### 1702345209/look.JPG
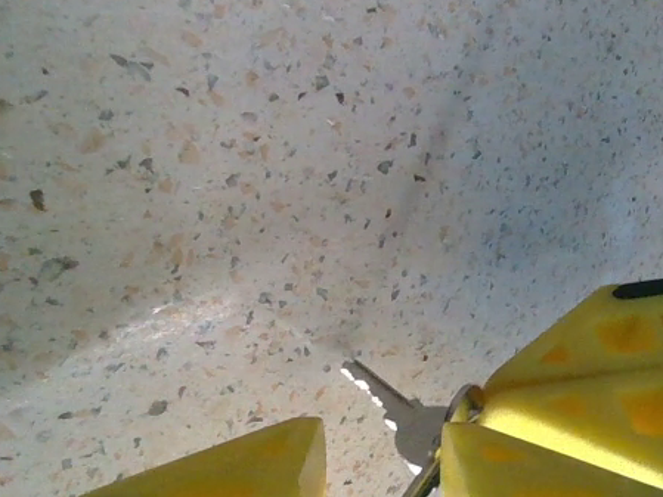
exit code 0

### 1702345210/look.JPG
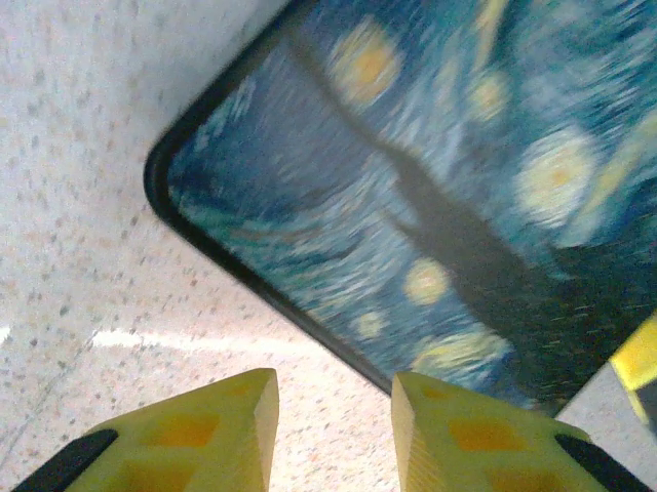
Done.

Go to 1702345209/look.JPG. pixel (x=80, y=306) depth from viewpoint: 10 cm
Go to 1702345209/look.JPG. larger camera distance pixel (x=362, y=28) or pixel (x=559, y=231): Pixel (x=559, y=231)
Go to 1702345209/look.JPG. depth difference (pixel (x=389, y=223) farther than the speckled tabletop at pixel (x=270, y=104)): 3 cm
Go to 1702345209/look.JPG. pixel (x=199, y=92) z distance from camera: 10 cm
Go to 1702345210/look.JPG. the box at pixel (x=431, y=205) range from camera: 12 cm
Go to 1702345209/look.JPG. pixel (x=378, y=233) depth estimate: 14 cm
